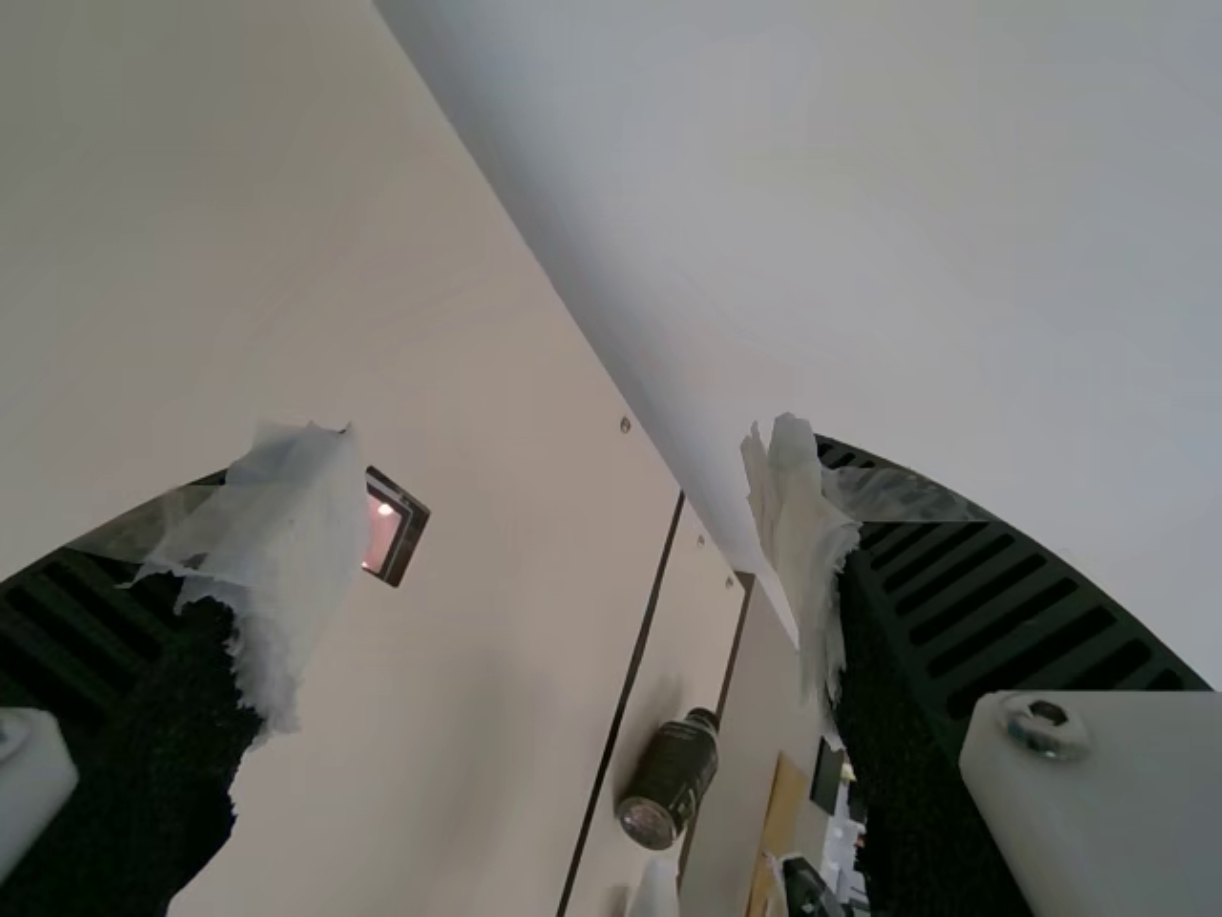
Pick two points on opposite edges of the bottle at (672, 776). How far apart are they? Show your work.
Real span: about 7.9 cm
Edges: (638, 759), (706, 794)
Apparent span = sqrt((706 - 638)^2 + (794 - 759)^2) = 76 px
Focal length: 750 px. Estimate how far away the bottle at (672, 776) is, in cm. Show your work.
Depth = focal length * real span / apparent span = 750 * 7.9 / 76 = 78.0 cm
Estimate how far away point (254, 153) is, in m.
0.34
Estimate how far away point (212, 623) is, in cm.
8.6
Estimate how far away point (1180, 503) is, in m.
0.60
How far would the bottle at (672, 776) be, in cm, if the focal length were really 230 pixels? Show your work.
Depth = focal length * real span / apparent span = 230 * 7.9 / 76 = 23.9 cm
